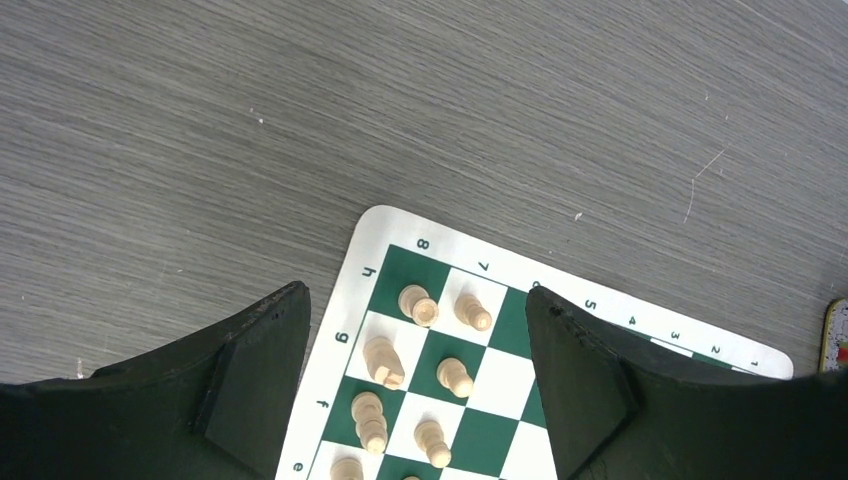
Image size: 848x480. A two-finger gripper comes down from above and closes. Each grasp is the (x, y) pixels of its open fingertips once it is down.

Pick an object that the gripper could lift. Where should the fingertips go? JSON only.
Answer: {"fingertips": [[332, 423], [400, 399]]}

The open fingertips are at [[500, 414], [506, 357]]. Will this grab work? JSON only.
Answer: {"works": false, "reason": "misses"}

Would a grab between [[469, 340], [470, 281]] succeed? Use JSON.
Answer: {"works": true}

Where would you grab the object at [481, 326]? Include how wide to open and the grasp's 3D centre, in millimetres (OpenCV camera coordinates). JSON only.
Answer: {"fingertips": [[443, 309], [496, 311]], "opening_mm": 31, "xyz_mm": [26, 38, 239]}

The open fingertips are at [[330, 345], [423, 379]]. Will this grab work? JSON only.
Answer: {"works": true}

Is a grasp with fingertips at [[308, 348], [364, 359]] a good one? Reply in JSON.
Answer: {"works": false, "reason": "finger_hits_object"}

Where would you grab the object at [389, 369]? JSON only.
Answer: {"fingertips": [[375, 387], [384, 323]]}

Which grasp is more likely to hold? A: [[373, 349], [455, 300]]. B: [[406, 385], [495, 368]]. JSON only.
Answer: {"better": "B", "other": "misses"}

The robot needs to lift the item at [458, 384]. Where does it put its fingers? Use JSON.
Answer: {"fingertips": [[425, 397], [476, 350]]}

